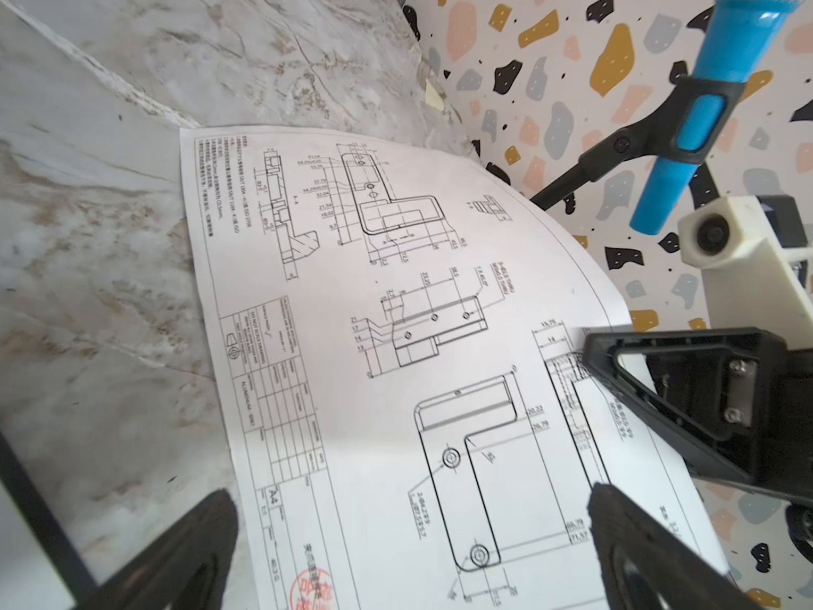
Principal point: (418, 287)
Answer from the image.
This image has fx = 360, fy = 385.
vector from the fingertips to the red round stamp, camera axes (x right, y down, z forward), in metres?
(-0.039, 0.055, 0.052)
